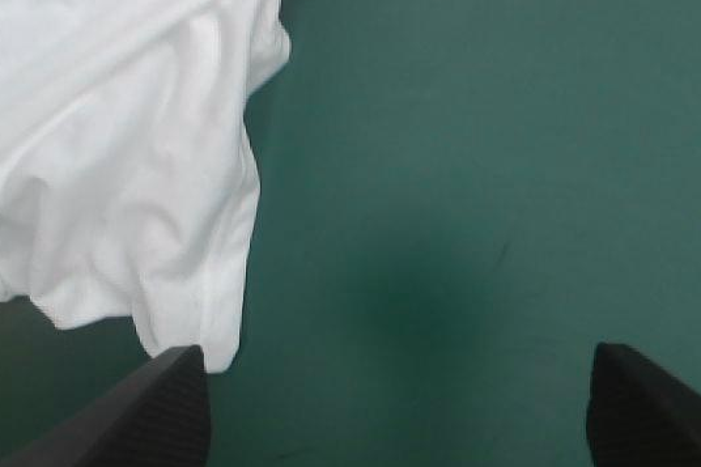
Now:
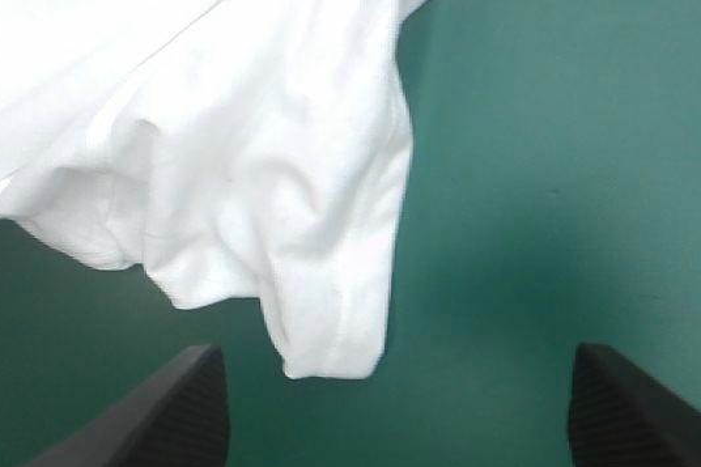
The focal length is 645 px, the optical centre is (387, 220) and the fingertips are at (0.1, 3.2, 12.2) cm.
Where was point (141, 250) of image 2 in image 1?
[25, 282]
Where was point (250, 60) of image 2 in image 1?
[120, 128]
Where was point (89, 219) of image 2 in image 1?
out of view
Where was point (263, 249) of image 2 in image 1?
[135, 274]
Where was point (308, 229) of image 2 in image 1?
[173, 256]
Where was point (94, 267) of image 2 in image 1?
out of view
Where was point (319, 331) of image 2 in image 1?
[184, 336]
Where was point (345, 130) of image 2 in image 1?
[204, 178]
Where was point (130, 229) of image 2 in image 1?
[13, 266]
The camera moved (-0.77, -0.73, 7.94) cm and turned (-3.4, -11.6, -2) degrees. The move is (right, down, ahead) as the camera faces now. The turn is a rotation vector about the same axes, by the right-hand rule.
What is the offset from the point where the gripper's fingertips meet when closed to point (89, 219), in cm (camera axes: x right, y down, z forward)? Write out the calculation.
Same point in image 1: out of view, so can't triangulate
Estimated depth ≈ 26.1 cm
Right of the camera ≈ -11.9 cm
Down from the camera ≈ -0.1 cm
Offset = (right, down, depth) - fingertips = (-11.9, -0.1, 26.1) - (0.1, 3.2, 12.2) = (-12.0, -3.3, 13.9) cm
Between the fingers? no
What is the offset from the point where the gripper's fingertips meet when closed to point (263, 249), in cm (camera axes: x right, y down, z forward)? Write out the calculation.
Same point in image 1: (135, 274)
Lens distortion: small
Without the rotation = (135, 274) rotated by (3.4, 11.6, 2) degrees = (276, 227)
Parallax in y = 227 - 249 = -22 px
Pixels from centre = 227 - 220 = 7 px
Depth = (focal length × move down - pixels from centre × move ahead) / parallax = (645 × (-0.73) - 7 × 7.94) / (-22) = (-470.85 - 55.58) / (-22) = -526.43 / (-22) = 23.9 cm
Right of the camera = (x - centre x) × depth / focal length = (263 - 387) × 23.9 / 645 = -4.6 cm
Down from the camera = (y - centre y) × depth / focal length = (249 - 220) × 23.9 / 645 = 1.1 cm
Offset = (right, down, depth) - fingertips = (-4.6, 1.1, 23.9) - (0.1, 3.2, 12.2) = (-4.7, -2.1, 11.7) cm
Between the fingers? no
